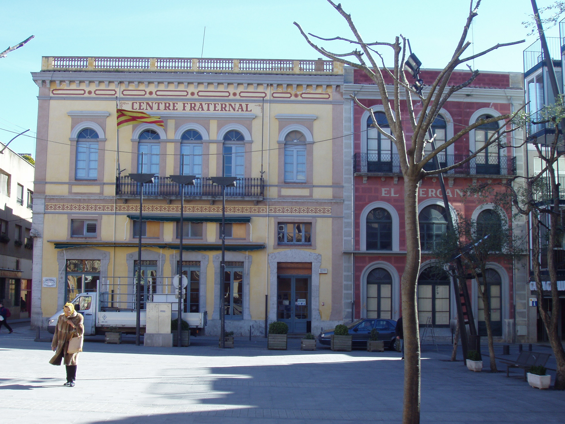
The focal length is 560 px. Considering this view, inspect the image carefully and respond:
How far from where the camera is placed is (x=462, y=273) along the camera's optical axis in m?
17.3

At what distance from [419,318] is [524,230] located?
6670mm

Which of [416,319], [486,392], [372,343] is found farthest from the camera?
[372,343]

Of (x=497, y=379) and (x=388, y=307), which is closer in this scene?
(x=497, y=379)

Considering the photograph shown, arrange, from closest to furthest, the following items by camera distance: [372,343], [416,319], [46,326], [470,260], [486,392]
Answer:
[416,319], [486,392], [470,260], [372,343], [46,326]

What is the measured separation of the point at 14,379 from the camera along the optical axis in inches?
468

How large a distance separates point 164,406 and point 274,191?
57.1 ft

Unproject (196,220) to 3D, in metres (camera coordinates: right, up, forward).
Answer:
(-4.01, -0.41, 26.28)

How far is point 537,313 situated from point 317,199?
12.1m

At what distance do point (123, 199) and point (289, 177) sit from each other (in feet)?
25.9

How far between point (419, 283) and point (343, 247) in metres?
4.04

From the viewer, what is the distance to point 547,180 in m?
18.2

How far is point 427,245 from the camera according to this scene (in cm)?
2641

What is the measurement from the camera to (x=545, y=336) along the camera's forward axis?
2769 centimetres

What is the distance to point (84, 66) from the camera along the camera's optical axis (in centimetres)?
2723

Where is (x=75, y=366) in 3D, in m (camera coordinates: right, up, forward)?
(-4.19, -3.13, 11.36)

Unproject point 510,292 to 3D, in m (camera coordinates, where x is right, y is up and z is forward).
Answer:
(10.86, -3.83, 26.78)

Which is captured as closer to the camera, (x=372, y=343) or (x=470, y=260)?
(x=470, y=260)

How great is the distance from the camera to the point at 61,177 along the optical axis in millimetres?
26453

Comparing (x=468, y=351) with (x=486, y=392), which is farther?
(x=468, y=351)

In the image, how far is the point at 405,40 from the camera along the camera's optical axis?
8031mm

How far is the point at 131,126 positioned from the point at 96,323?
9.53 m

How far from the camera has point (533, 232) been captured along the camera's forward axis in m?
14.8
